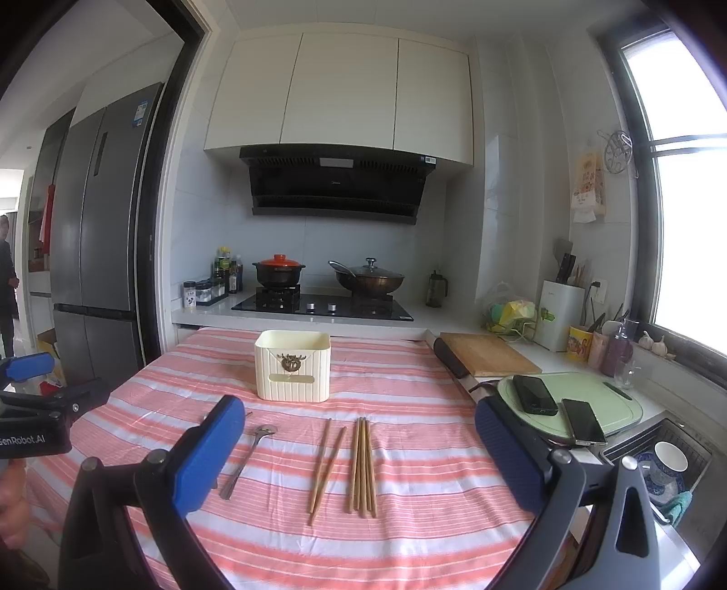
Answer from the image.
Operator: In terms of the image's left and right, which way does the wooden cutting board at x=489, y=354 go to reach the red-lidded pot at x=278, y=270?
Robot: Left
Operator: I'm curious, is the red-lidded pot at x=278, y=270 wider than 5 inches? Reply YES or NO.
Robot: YES
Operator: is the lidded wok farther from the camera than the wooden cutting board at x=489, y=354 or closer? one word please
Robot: Farther
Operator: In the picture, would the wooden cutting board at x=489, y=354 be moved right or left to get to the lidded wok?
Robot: Left
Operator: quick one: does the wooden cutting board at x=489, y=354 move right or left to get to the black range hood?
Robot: Left
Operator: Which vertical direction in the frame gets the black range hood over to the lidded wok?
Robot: Down
